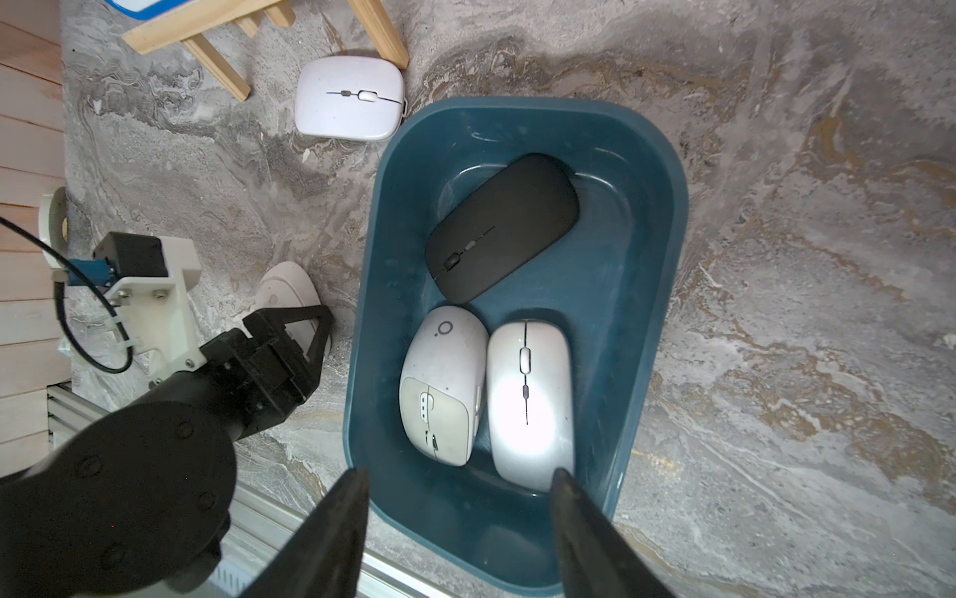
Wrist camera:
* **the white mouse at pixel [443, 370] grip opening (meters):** 0.060
